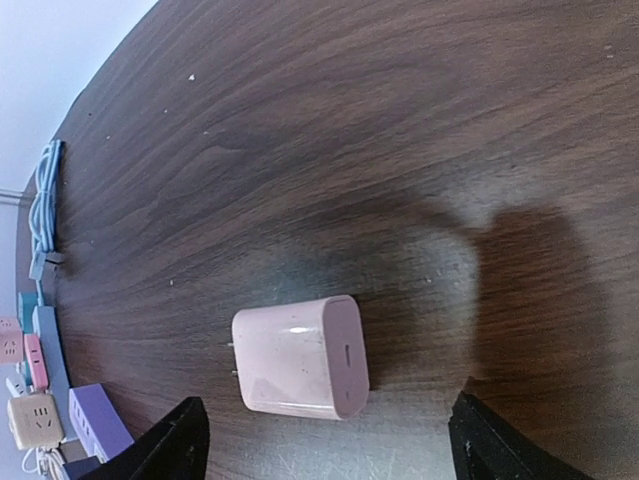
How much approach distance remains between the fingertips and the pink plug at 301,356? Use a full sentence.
For the fingertips to be even with the pink plug at 301,356, the arm must advance 0.019 metres.
